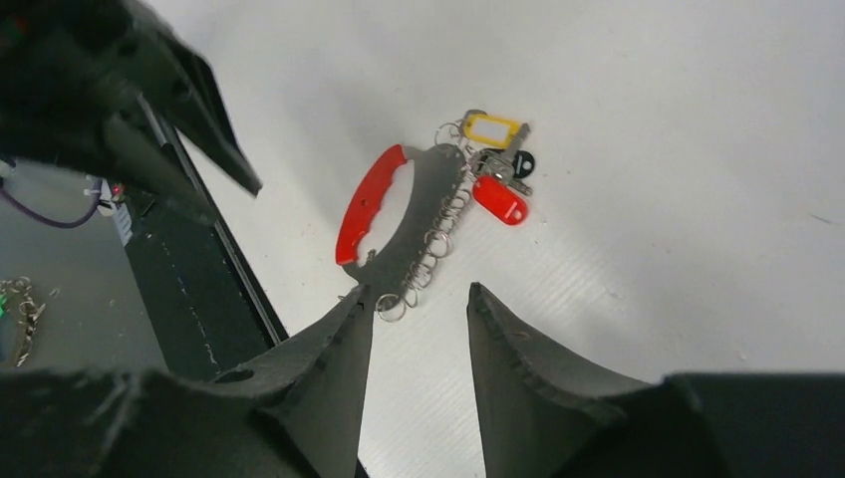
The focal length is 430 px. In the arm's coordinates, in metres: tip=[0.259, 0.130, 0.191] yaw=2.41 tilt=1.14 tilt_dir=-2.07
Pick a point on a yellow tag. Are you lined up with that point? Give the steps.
Yellow tag: at (491, 129)
Spot straight below the gripper: (532, 313)
Offset right in the image: about -0.025 m
Offset up in the image: about 0.144 m
Image right, in the arm's axes = (cos(yaw), sin(yaw)) = (cos(2.41), sin(2.41)) = (-0.744, 0.668)
Image up, in the arm's axes = (-sin(yaw), cos(yaw)) = (-0.668, -0.744)
Move = offset right * image right + offset up * image up = -0.025 * (-0.744, 0.668) + 0.144 * (-0.668, -0.744) = (-0.078, -0.124) m
Target = tip + move = (0.259, 0.130) + (-0.078, -0.124) = (0.181, 0.006) m
Length of the move = sqrt((-0.078)^2 + (-0.124)^2) = 0.146 m
Lined up (within 0.02 m)? 0.146 >= 0.02, so no
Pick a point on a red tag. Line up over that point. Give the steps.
Red tag: at (494, 196)
Spot straight below the gripper: (532, 313)
Offset right in the image: about -0.023 m
Offset up in the image: about 0.088 m
Image right, in the arm's axes = (cos(yaw), sin(yaw)) = (cos(2.41), sin(2.41)) = (-0.744, 0.668)
Image up, in the arm's axes = (-sin(yaw), cos(yaw)) = (-0.668, -0.744)
Move = offset right * image right + offset up * image up = -0.023 * (-0.744, 0.668) + 0.088 * (-0.668, -0.744) = (-0.042, -0.081) m
Target = tip + move = (0.259, 0.130) + (-0.042, -0.081) = (0.217, 0.049) m
Length of the move = sqrt((-0.042)^2 + (-0.081)^2) = 0.091 m
Lined up already (within 0.02 m)? 0.091 >= 0.02, so no
